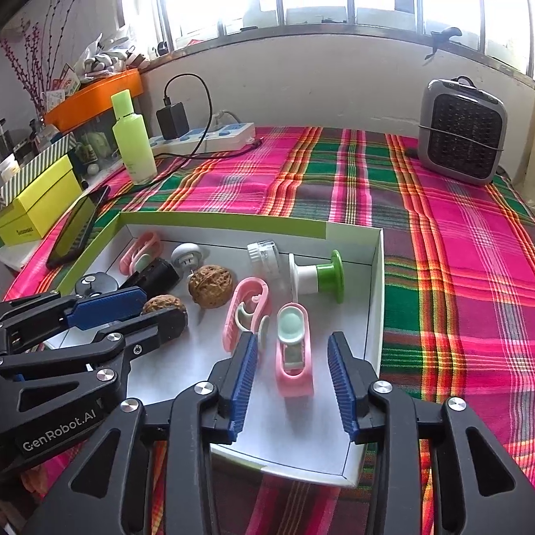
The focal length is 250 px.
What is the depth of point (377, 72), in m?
0.356
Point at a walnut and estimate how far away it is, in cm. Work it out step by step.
Pixel: (210, 284)
Endpoints: (211, 265), (211, 308)
Apparent size = 308 - 265 = 43 px
Physical size: about 2.9 cm
Depth = focal length * physical size / apparent size = 250 * 2.9 / 43 = 16.9 cm
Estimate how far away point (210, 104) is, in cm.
45.8
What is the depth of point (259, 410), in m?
0.124
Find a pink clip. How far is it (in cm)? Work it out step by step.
Pixel: (249, 305)
Endpoints: (228, 311), (268, 321)
Apparent size = sqrt((268 - 228)^2 + (321 - 311)^2) = 41 px
Physical size: about 2.5 cm
Depth = focal length * physical size / apparent size = 250 * 2.5 / 41 = 15.2 cm
